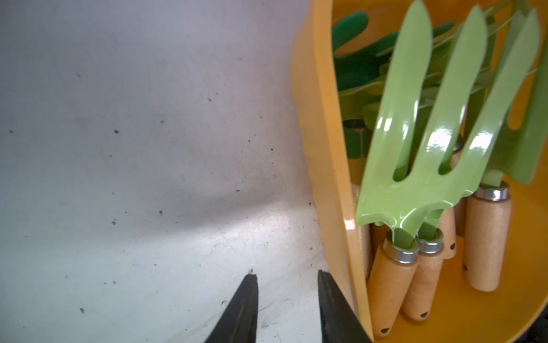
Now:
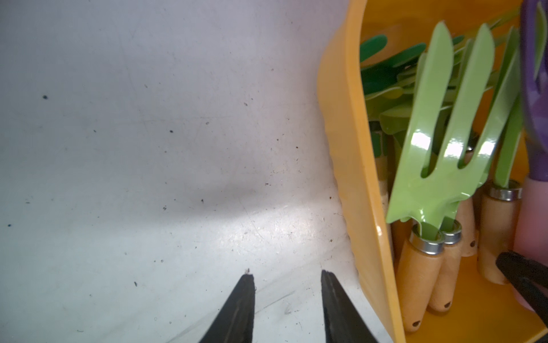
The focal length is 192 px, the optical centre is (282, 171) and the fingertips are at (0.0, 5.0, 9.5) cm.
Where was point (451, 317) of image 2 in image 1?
[427, 327]
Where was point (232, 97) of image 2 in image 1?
[192, 91]
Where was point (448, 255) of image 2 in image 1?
[425, 264]
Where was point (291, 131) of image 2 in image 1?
[265, 131]
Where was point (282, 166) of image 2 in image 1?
[255, 170]
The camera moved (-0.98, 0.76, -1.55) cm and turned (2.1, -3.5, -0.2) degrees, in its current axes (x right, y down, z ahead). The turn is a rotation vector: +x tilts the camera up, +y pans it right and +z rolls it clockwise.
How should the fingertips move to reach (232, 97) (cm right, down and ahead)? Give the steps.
In image 1: (192, 91)
Lens distortion: small
With the camera's turn undone = (192, 91) rotated by (-2.1, 3.5, 0.2) degrees = (207, 101)
Disparity in x = 207 - 232 = -25 px
Pixels from centre = 207 - 282 = -75 px
Depth = (focal length * move right - pixels from centre * move ahead) / disparity = (192 * (-0.98) - (-75) * (-1.55)) / (-25) = (-188.16 - 116.25) / (-25) = -304.41 / (-25) = 12.2 cm
Right of the camera ~ -3.2 cm
Down from the camera ~ -4.4 cm
From the fingertips = (right, down, depth) - fingertips = (-3.2, -4.4, 12.2) - (0.0, 5.0, 9.5) = (-3.2, -9.4, 2.7) cm
Is that point where the fingertips would close? no
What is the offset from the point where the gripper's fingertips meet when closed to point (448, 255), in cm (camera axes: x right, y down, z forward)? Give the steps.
In image 1: (425, 264)
Lens distortion: small
With the camera's turn undone = (425, 264) rotated by (-2.1, 3.5, 0.2) degrees = (447, 278)
Disparity in y = 278 - 255 = 23 px
Pixels from centre = 278 - 171 = 107 px
Depth = (focal length * move down - pixels from centre * move ahead) / disparity = (192 * 0.76 - 107 * (-1.55)) / 23 = (145.92 - (-165.85)) / 23 = 311.77 / 23 = 13.6 cm
Right of the camera ~ 11.7 cm
Down from the camera ~ 5.5 cm
From the fingertips = (right, down, depth) - fingertips = (11.7, 5.5, 13.6) - (0.0, 5.0, 9.5) = (11.7, 0.5, 4.1) cm
Is that point where the fingertips would close? no
